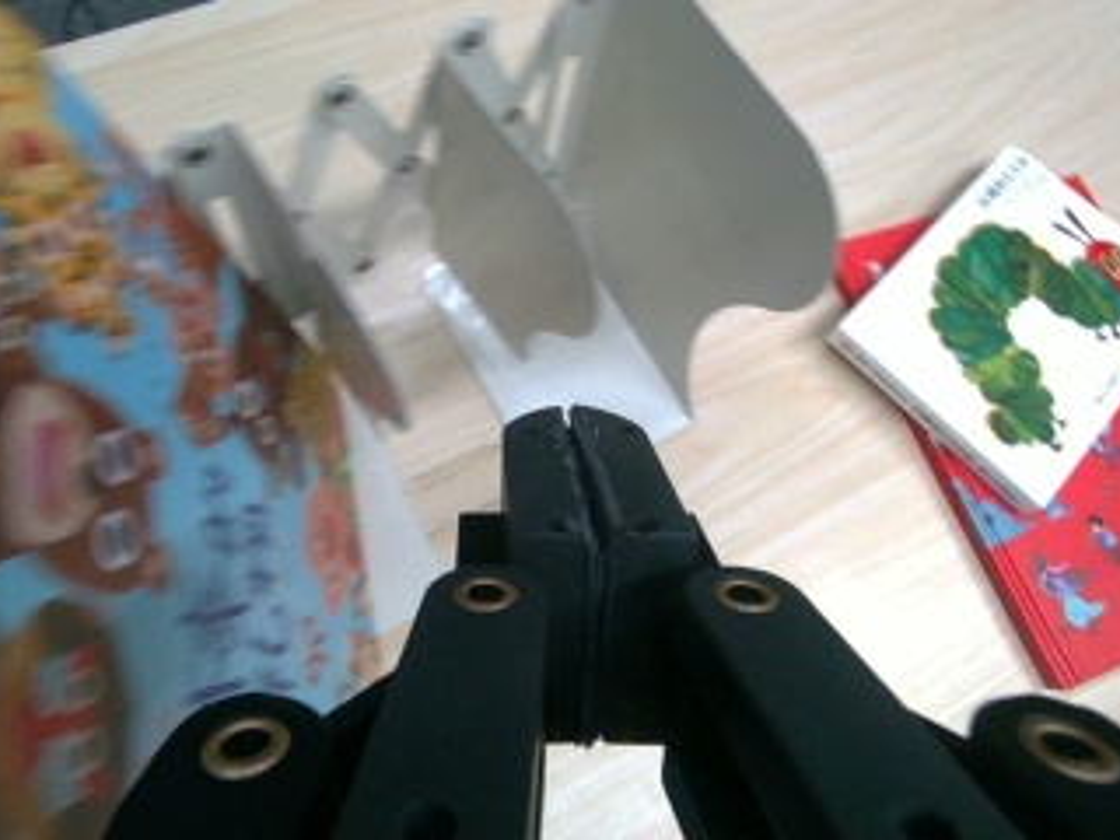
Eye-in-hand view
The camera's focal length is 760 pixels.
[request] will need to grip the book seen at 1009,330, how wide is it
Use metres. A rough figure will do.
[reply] About 0.13m across.
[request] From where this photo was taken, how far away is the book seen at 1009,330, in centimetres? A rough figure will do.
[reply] Close to 39cm.
